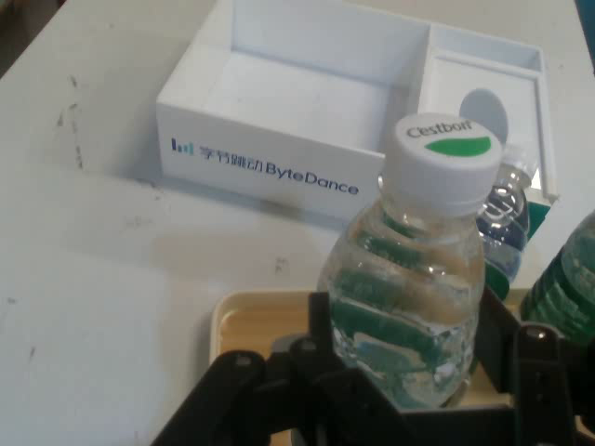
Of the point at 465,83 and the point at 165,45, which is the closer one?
the point at 465,83

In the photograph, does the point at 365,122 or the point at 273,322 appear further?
the point at 365,122

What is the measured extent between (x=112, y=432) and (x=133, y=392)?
2.6 centimetres

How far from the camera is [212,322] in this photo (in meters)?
0.37

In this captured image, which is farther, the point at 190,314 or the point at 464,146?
the point at 190,314

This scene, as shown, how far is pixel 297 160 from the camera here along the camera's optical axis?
425 mm

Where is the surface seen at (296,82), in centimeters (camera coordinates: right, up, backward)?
(-0.2, 14.2, -56.9)

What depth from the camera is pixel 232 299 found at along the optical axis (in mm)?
386

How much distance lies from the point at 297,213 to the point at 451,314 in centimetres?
30.7

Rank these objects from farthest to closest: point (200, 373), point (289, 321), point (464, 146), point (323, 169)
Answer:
point (323, 169) → point (289, 321) → point (200, 373) → point (464, 146)

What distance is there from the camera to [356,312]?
0.17 meters

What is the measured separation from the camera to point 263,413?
5.13 inches

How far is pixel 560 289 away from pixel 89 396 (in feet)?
0.96

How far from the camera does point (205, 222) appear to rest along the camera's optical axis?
0.45 meters

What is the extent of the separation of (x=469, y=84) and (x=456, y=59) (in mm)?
32

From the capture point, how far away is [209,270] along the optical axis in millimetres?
419

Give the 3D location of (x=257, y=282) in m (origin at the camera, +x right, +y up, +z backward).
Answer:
(-0.030, -0.045, -0.417)

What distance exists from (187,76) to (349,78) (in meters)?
0.19

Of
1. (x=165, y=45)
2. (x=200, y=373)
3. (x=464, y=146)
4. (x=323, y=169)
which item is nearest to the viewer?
(x=464, y=146)

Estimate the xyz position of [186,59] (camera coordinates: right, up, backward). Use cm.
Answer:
(-8.9, 13.0, -45.1)

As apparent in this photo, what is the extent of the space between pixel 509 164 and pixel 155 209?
0.27 meters

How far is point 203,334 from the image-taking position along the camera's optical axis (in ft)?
1.27

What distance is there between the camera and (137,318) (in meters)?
0.39
